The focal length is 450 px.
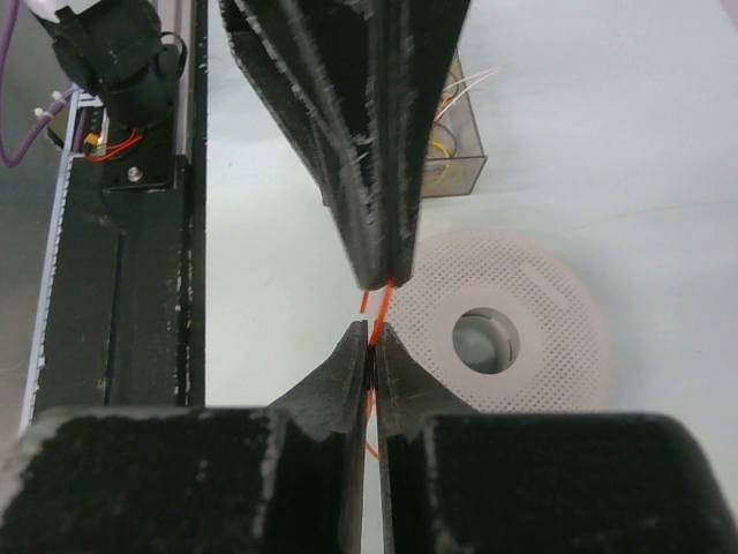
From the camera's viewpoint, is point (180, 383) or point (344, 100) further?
point (180, 383)

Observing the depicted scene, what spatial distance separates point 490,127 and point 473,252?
210mm

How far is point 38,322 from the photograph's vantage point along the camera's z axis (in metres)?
0.41

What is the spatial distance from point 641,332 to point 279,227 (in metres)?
0.37

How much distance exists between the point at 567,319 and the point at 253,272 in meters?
0.29

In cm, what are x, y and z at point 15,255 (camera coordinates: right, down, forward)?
(-34.9, -2.4, 43.3)

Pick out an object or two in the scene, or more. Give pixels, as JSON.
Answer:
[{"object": "cable", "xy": [382, 302]}]

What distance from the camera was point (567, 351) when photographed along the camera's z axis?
14.07 inches

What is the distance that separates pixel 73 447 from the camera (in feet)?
0.11

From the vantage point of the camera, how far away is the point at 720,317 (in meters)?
0.45

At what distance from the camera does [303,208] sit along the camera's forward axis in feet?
1.54

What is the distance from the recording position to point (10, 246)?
43.7 centimetres

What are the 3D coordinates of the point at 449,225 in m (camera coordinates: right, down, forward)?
(0.078, -0.056, 0.471)

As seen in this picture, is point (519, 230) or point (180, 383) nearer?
point (180, 383)

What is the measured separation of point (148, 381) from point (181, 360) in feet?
0.10

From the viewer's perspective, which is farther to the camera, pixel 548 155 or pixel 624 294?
pixel 548 155

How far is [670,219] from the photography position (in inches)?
19.14

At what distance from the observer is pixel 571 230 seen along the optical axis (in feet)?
1.56
